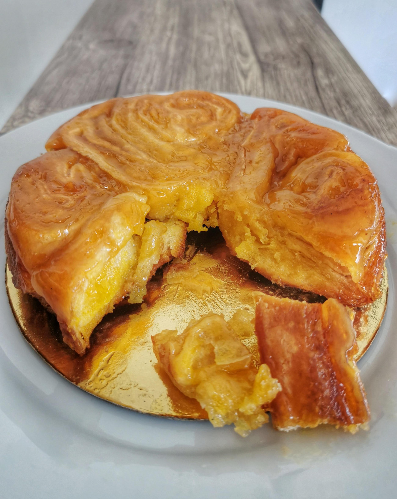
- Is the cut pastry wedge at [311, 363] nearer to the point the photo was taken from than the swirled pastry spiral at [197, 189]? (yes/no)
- Yes
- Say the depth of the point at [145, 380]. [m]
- 0.277 m
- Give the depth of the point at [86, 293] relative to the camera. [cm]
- 28.8 cm
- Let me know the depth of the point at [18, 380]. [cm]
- 27.9 cm
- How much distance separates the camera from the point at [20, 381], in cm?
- 27.9 cm
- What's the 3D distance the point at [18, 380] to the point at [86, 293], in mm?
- 47 mm
